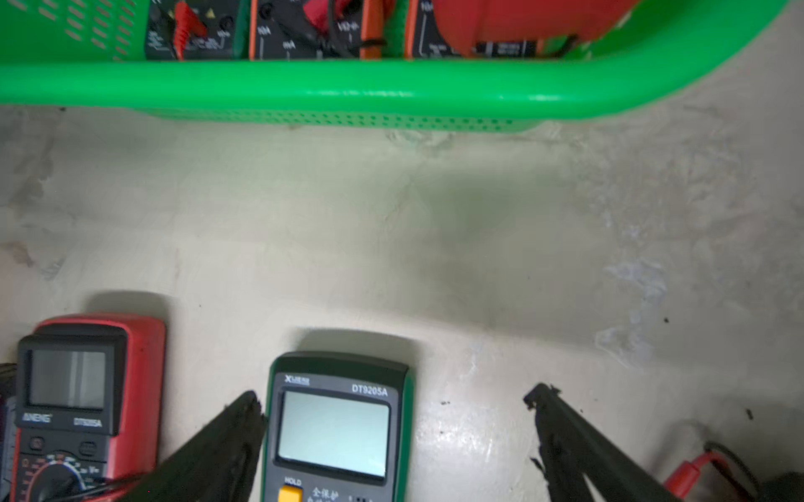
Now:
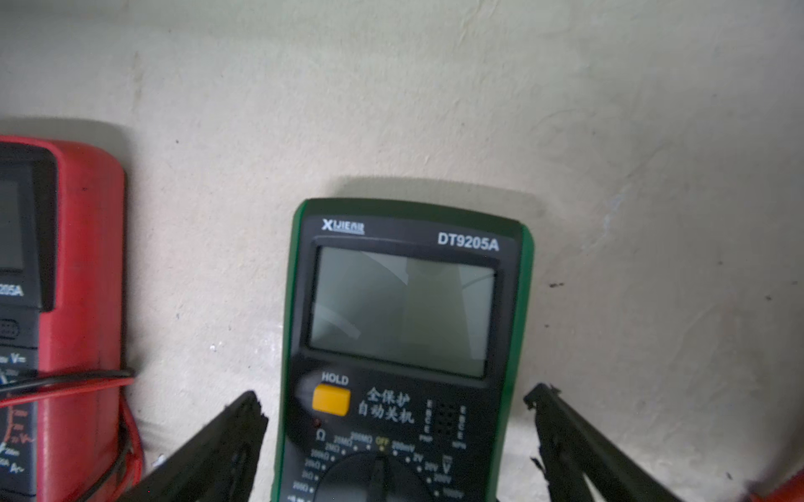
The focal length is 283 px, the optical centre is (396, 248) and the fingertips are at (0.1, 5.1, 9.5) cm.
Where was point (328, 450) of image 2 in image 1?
out of view
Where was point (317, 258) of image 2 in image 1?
[282, 399]
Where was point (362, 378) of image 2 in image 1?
[310, 480]
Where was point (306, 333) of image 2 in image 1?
[276, 449]
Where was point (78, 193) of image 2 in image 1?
[138, 353]
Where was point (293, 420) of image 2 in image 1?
out of view
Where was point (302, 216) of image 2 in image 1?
[274, 371]
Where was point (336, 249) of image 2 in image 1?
[294, 393]
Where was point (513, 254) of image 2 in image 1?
[396, 398]
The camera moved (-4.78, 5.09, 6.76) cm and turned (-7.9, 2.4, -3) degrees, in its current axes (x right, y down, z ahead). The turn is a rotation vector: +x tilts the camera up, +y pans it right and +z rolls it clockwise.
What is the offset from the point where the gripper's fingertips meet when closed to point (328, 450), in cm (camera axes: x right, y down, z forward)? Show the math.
In image 1: out of view, so can't triangulate
Depth by eye ≈ 10.1 cm
Right of the camera ≈ -2.4 cm
Down from the camera ≈ 6.7 cm
From the fingertips = (right, down, depth) - fingertips = (-2.4, 6.7, 10.1) - (0.1, 5.1, 9.5) = (-2.5, 1.6, 0.6) cm
Would the fingertips close on that exact spot? maybe
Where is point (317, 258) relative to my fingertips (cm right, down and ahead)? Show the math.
In image 1: (282, 399)
Lens distortion: small, but non-square pixels can throw off triangulation
Depth by eye ≈ 10.4 cm
Right of the camera = (x - centre x) * depth / focal length = (317 - 396) * 10.4 / 283 = -2.9 cm
Down from the camera = (y - centre y) * depth / focal length = (258 - 248) * 10.4 / 283 = 0.4 cm
From the fingertips = (right, down, depth) - fingertips = (-2.9, 0.4, 10.4) - (0.1, 5.1, 9.5) = (-3.0, -4.7, 0.9) cm
Would the fingertips close on that exact spot? no
